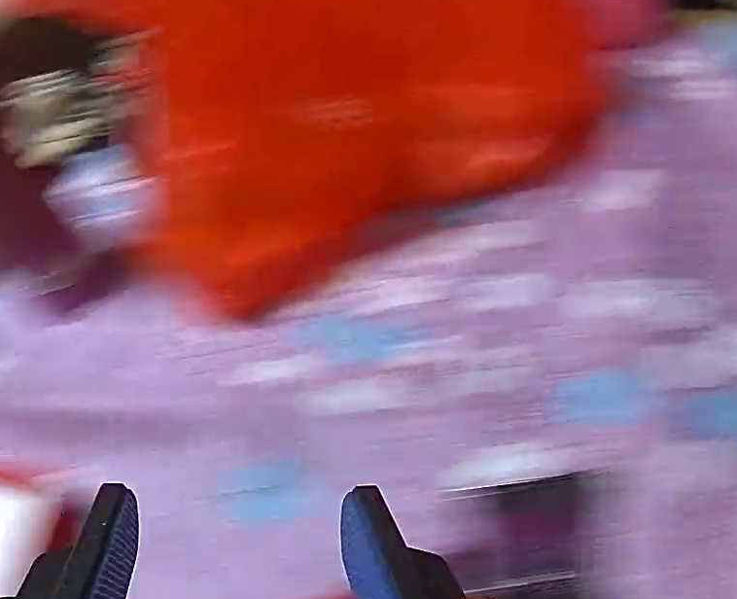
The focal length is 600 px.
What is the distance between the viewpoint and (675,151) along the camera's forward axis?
0.259 m

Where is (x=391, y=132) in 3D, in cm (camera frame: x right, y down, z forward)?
(1.2, -7.2, 25.5)

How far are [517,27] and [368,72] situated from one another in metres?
0.071

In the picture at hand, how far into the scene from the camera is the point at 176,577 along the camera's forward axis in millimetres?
197

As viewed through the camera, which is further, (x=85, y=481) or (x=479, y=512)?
(x=85, y=481)

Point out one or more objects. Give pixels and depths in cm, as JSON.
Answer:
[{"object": "purple cloth", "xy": [704, 456], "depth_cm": 16.9}]

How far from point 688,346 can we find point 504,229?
3.93 inches

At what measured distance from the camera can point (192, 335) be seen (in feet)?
0.935

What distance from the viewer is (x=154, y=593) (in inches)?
7.66

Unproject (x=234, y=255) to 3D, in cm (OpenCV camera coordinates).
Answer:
(-6.0, -2.0, 26.5)

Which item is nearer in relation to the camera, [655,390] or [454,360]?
[655,390]

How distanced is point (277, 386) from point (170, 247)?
0.092 meters

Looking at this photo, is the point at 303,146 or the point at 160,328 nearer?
the point at 303,146

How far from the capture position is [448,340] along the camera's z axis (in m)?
0.235

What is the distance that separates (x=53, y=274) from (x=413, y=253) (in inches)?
8.01

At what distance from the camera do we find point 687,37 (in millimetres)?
325

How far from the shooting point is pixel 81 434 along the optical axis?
256 mm

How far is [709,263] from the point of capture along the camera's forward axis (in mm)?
215
